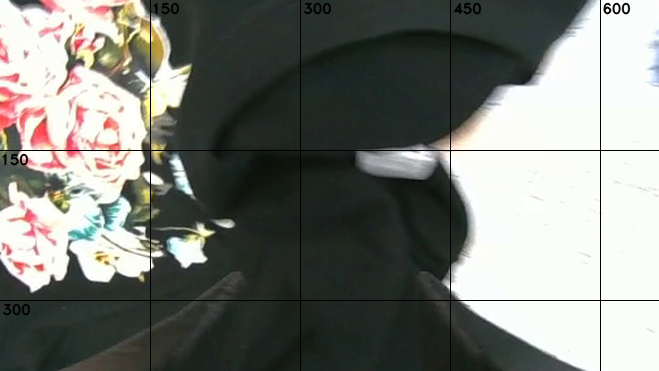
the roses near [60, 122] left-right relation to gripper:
left
